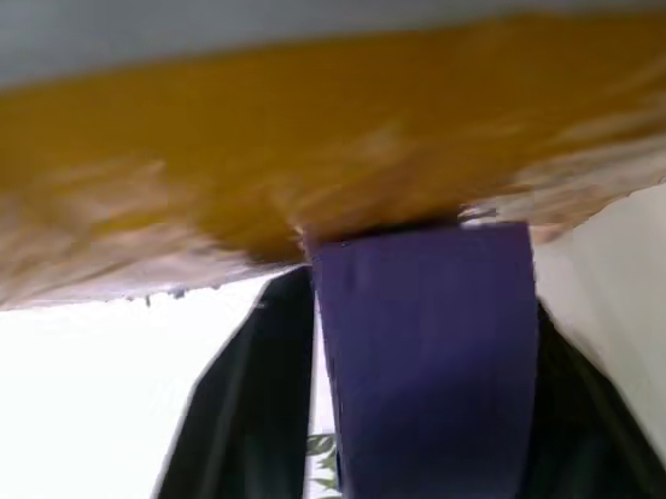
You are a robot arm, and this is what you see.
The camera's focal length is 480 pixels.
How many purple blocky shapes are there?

Just one.

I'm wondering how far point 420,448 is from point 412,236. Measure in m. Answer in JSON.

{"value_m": 0.029}

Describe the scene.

This is a blurry close-up with a flat purple piece at the lower centre, flanked by dark angled shapes. Above it is a shiny brownish-yellow surface with paler, glossy patches along its lower edge. The background is mostly bright white, with a bit of green leafy pattern near the bottom.

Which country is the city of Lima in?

Lima is in Peru.

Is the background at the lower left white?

Yes, the lower left background is bright white.

